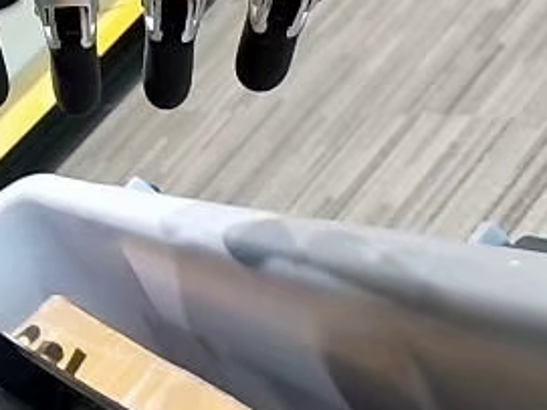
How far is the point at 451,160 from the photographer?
2.772ft

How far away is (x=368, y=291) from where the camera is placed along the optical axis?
0.536ft

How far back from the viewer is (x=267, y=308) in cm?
20.3

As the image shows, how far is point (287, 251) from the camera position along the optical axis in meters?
0.18

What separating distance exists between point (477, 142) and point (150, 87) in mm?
720

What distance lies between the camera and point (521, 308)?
0.444 ft

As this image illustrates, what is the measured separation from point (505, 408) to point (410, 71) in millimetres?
876

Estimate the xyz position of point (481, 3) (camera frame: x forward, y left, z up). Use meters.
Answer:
(1.010, -0.289, 0.291)

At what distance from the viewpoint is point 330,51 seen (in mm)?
1120

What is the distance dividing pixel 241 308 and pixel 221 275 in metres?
0.01

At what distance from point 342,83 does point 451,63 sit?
162 mm

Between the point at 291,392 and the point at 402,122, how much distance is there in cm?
73.8

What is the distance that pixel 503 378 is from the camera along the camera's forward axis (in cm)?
14.8

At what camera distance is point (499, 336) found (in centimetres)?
14.1

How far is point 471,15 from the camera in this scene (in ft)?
3.29

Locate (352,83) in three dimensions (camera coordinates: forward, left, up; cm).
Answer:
(102.9, -11.5, 18.6)

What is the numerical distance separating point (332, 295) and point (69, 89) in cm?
9.1

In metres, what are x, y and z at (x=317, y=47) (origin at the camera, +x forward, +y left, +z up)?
(1.144, -0.071, 0.272)
